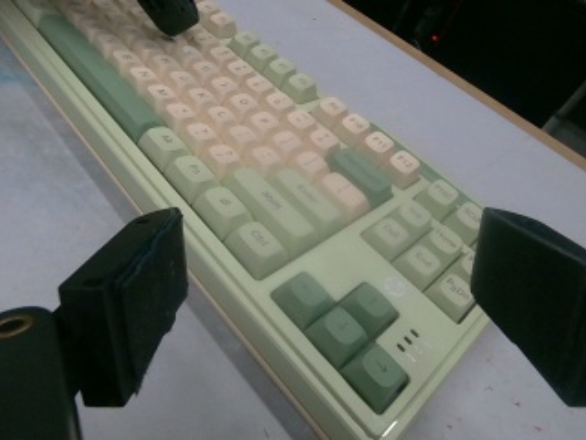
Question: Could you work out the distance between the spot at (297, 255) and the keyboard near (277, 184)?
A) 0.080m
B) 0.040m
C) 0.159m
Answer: B

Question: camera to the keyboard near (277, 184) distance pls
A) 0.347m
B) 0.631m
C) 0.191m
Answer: C

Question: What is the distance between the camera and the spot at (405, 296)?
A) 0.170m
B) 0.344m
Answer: A

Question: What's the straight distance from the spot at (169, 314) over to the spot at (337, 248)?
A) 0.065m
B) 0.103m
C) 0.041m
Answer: B

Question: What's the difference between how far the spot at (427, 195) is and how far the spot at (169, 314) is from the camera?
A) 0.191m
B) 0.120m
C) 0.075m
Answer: B

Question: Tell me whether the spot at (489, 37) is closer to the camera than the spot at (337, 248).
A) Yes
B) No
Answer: B

